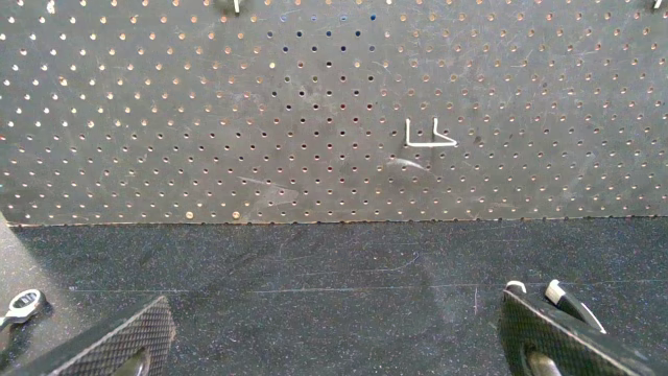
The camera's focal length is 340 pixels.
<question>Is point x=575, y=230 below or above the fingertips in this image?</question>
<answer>Above.</answer>
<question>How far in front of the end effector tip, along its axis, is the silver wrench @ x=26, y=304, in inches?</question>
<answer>5.0 in.</answer>
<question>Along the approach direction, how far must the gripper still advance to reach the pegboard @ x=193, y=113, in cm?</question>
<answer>24.7 cm.</answer>
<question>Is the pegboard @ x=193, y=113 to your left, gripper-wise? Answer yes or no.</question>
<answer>Yes.</answer>
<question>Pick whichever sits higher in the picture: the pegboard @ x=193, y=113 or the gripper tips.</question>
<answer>The pegboard @ x=193, y=113.</answer>
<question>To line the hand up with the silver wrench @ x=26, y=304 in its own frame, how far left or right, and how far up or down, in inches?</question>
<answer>10.5 in to the left and 5.6 in down.</answer>
